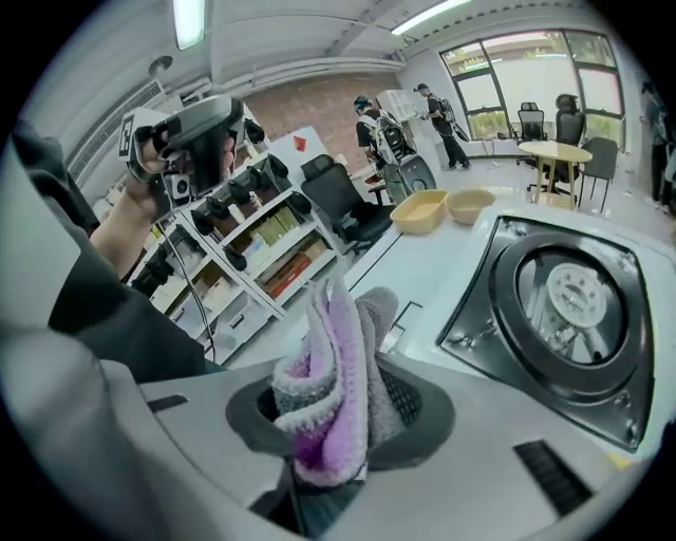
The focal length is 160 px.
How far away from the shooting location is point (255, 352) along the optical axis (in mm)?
1609

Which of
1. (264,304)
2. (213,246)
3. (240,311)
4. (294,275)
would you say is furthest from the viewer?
(294,275)

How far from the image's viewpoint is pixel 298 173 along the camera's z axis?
1.496 m

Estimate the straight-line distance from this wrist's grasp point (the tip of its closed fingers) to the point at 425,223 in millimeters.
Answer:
358

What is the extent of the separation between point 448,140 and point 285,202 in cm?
351.4

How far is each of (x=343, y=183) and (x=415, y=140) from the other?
267.3cm

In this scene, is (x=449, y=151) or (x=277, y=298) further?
(x=449, y=151)

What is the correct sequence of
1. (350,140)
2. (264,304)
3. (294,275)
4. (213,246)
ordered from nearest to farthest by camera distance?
(213,246), (264,304), (294,275), (350,140)

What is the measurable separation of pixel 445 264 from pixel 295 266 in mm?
1879

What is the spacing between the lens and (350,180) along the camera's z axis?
61.85 inches

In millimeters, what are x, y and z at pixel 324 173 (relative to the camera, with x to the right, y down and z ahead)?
(-162, -1027, 1471)

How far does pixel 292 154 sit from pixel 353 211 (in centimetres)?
90.7

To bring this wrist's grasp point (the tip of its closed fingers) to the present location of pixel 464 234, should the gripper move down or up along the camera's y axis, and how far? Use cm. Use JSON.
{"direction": "up", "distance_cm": 14.3}

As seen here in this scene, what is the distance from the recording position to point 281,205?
5.875 ft

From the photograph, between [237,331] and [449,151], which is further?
[449,151]

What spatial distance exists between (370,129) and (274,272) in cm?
203.1

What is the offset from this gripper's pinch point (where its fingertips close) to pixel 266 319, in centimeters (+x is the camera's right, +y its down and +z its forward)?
(-82.5, 45.9, 156.3)

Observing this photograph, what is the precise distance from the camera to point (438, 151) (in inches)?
109.51

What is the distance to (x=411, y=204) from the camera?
1.457 ft

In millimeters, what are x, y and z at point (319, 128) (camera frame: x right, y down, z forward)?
(-335, -2317, 2003)

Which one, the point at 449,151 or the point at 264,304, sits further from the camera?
the point at 449,151

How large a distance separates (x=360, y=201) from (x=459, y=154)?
9.537 ft

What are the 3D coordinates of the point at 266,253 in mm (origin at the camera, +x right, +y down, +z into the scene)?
(-789, -226, 1608)

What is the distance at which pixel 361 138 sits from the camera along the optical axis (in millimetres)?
1302

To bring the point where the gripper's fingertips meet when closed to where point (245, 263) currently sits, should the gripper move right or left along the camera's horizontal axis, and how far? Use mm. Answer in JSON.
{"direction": "left", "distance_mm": 933}

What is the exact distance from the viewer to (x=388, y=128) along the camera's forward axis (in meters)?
1.126

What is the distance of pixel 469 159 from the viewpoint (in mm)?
2742
